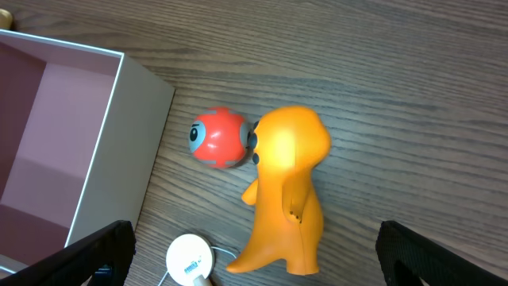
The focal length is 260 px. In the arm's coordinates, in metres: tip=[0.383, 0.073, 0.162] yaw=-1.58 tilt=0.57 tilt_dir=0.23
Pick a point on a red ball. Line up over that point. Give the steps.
Red ball: pixel (219, 129)
Spot straight below the gripper: (272, 203)
Error right in the image ≈ -0.047 m
Error up in the image ≈ 0.062 m
Image right, in the arm's axes = (cos(yaw), sin(yaw)) = (cos(-1.58), sin(-1.58)) = (-0.009, -1.000)
Image up, in the arm's axes = (-sin(yaw), cos(yaw)) = (1.000, -0.009)
Move = error right * image right + error up * image up = -0.047 * (-0.009, -1.000) + 0.062 * (1.000, -0.009) = (0.062, 0.046) m
Target = tip + move = (0.383, 0.073) + (0.062, 0.046) = (0.445, 0.119) m
Length of the move = sqrt(0.062^2 + 0.046^2) = 0.077 m
Already lined up (within 0.02 m)? 0.077 >= 0.02, so no
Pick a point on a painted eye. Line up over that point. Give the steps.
Painted eye: pixel (198, 130)
Spot straight below the gripper: (272, 203)
Error right in the image ≈ -0.066 m
Error up in the image ≈ 0.060 m
Image right, in the arm's axes = (cos(yaw), sin(yaw)) = (cos(-1.58), sin(-1.58)) = (-0.009, -1.000)
Image up, in the arm's axes = (-sin(yaw), cos(yaw)) = (1.000, -0.009)
Move = error right * image right + error up * image up = -0.066 * (-0.009, -1.000) + 0.060 * (1.000, -0.009) = (0.061, 0.065) m
Target = tip + move = (0.383, 0.073) + (0.061, 0.065) = (0.444, 0.138) m
Length of the move = sqrt(0.061^2 + 0.065^2) = 0.089 m
Already lined up (within 0.02 m)? 0.089 >= 0.02, so no
